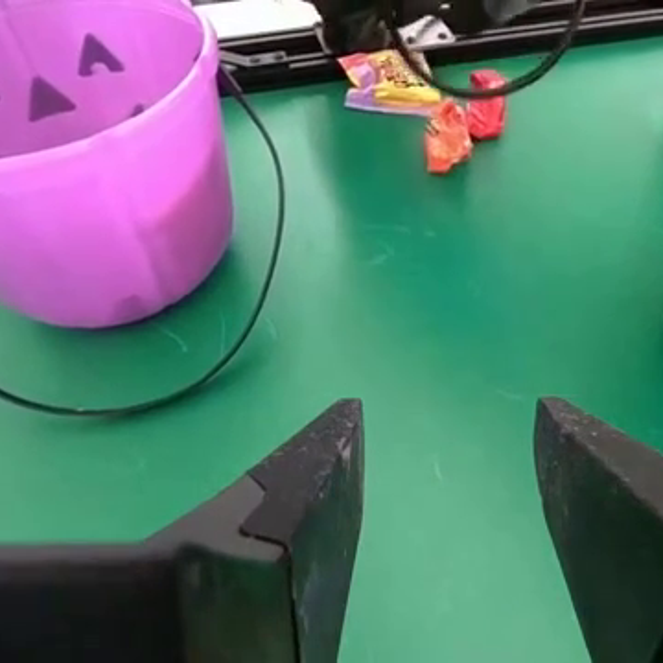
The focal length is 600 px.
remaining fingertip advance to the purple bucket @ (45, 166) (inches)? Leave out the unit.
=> 5.8
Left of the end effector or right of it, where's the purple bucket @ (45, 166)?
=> left
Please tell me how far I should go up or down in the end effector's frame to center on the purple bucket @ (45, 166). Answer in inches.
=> up 1.3
